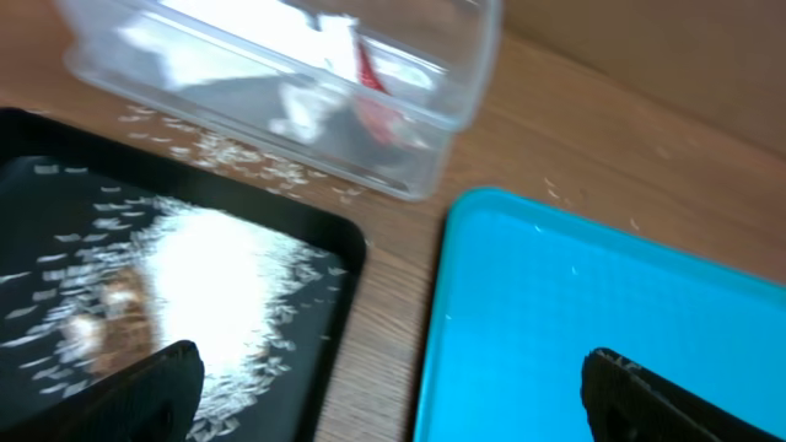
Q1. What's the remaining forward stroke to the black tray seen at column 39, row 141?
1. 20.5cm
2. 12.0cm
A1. 1

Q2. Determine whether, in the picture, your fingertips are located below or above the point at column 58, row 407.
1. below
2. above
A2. 2

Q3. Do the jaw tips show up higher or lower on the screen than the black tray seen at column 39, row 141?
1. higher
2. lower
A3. 2

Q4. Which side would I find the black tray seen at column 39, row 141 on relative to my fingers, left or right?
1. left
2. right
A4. 1

